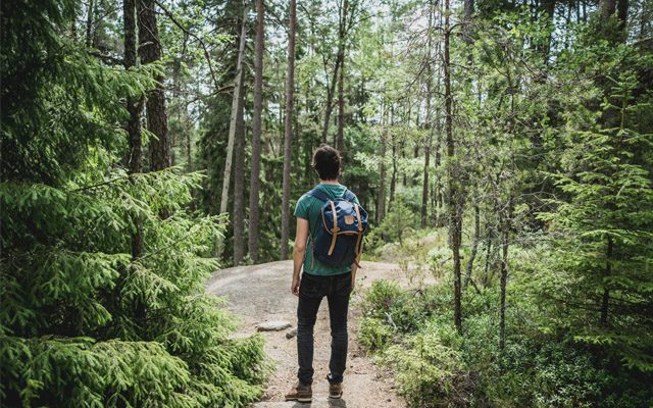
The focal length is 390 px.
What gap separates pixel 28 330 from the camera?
286 centimetres

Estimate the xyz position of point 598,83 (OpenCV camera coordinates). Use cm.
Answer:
(473, -210, 670)

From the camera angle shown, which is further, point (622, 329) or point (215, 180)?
point (215, 180)

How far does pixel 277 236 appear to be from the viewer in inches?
813

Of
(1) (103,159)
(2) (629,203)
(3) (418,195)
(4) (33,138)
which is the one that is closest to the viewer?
(4) (33,138)

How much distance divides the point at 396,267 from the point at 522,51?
750 cm

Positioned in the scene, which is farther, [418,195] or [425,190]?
[418,195]

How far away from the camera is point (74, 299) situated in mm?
2787

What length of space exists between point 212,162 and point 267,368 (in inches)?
580

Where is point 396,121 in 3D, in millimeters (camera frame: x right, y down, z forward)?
(1133, -1331, 6246)

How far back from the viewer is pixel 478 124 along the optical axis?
5629 mm

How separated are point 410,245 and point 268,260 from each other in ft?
26.9

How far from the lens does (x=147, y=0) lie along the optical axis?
489 cm

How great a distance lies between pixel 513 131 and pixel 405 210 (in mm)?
12326

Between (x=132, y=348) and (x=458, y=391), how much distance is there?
11.8ft

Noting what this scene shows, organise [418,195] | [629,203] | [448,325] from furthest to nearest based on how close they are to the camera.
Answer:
[418,195]
[448,325]
[629,203]

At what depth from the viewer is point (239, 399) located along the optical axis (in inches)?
156

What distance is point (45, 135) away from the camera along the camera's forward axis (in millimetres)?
3082

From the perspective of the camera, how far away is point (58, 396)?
2.63 metres

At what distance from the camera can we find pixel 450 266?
9.82 metres

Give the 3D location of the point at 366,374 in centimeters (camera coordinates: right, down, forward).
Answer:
(55, 235, 529)

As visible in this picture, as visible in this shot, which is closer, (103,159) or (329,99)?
(103,159)

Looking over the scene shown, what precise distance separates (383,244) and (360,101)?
9601 mm
